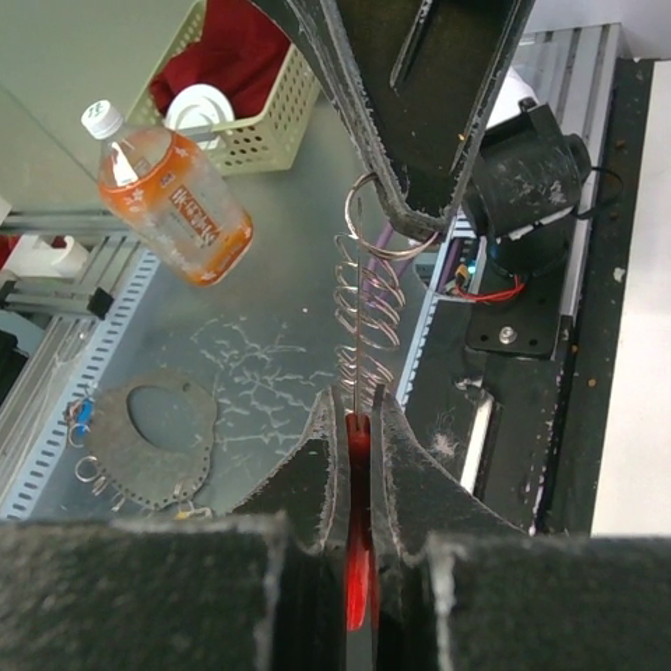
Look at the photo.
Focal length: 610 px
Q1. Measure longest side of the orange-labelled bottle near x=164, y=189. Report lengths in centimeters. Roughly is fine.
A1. Looks like 20 cm.

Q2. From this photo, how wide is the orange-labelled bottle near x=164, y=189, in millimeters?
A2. Approximately 94 mm.

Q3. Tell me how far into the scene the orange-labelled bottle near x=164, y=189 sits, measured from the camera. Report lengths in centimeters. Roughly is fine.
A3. About 54 cm.

